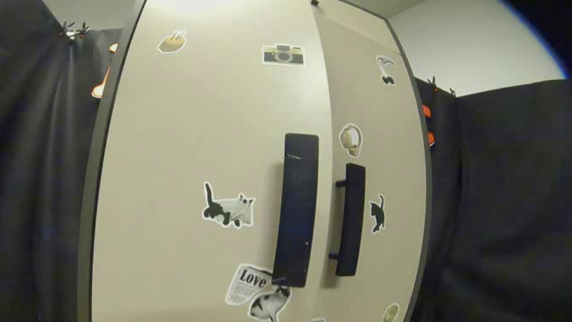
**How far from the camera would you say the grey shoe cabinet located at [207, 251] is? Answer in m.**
0.229

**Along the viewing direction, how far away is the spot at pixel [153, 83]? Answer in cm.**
27.7

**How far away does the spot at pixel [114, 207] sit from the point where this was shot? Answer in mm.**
232

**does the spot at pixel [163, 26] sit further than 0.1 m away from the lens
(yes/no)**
Yes.

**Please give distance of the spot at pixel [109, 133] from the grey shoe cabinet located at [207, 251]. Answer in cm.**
17.8

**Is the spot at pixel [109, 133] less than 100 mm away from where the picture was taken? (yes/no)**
No.

